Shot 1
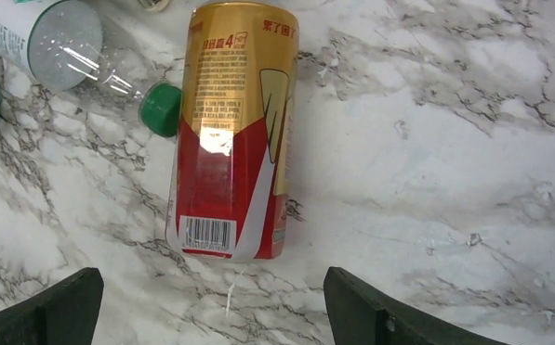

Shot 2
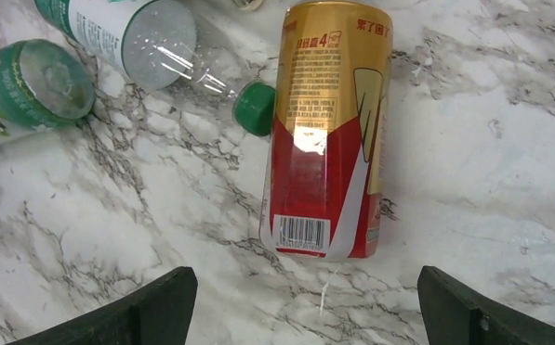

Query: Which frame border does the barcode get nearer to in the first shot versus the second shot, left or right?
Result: left
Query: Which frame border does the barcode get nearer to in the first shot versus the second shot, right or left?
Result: left
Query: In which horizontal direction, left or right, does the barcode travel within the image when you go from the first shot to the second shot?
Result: right
